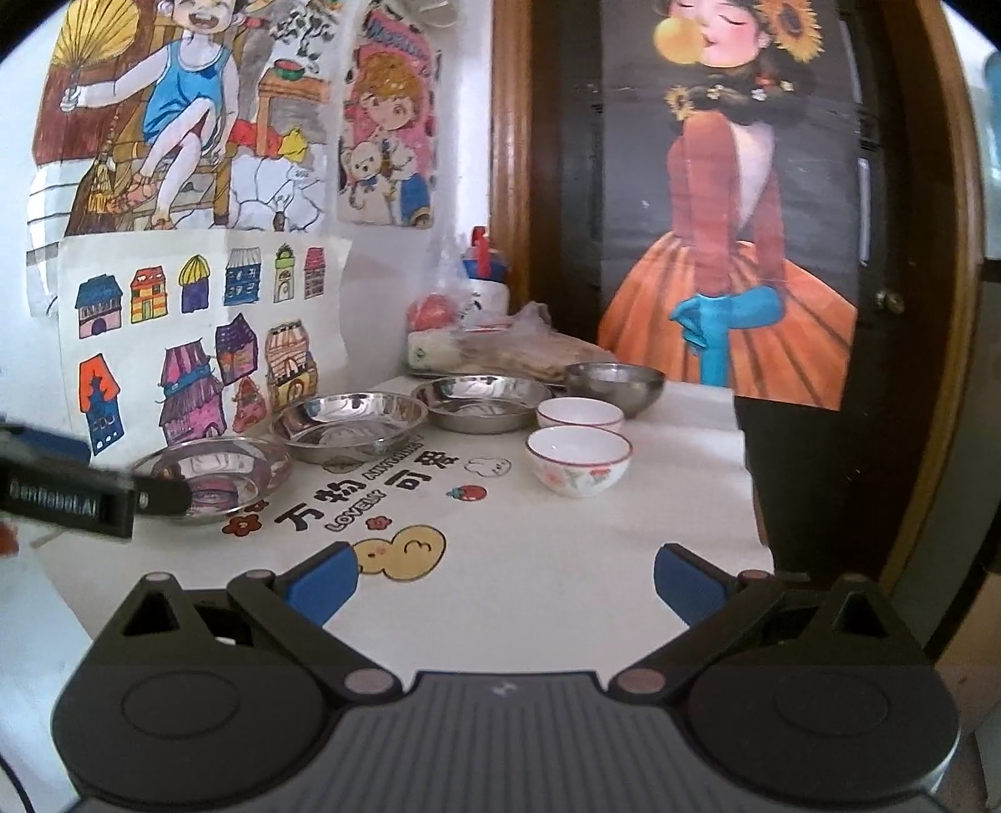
Q: Of the small steel bowl at x=460, y=399 and the glossy white bowl at x=571, y=475, which has the smaller depth?
A: The glossy white bowl
Q: Looking at the picture, what's the actual width of the glossy white bowl at x=571, y=475?
A: About 7.7 cm
